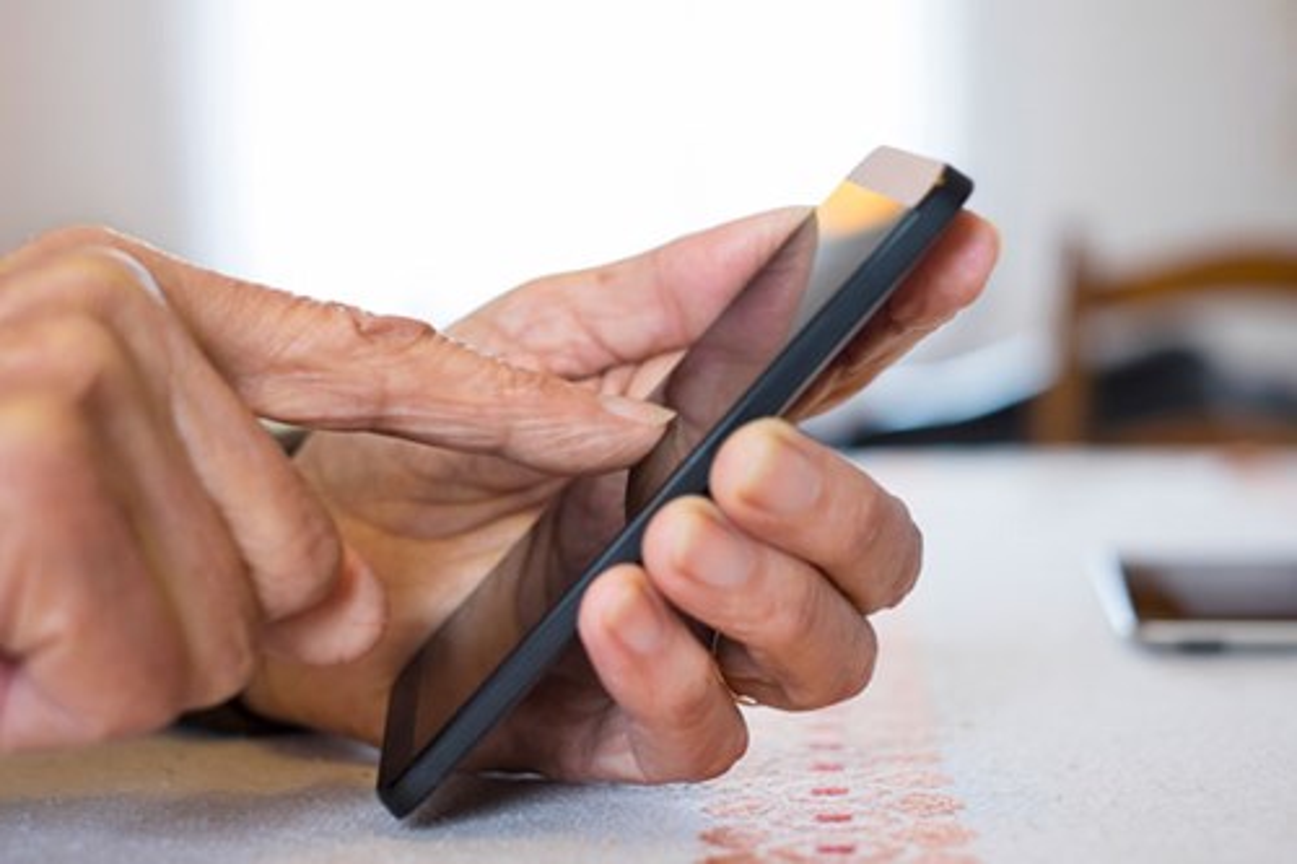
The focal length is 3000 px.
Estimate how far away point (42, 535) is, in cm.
41.2
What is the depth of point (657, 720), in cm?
47.8
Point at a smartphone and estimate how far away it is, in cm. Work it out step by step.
Location: (680, 465)
Edge pixels: (380, 792), (929, 159)
Size in the image = sqrt((929 - 380)^2 + (792 - 159)^2) = 838 px
Real size: about 13.8 cm
Depth = focal length * real size / size in the image = 3000 * 13.8 / 838 = 49.4 cm
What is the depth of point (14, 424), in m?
0.412
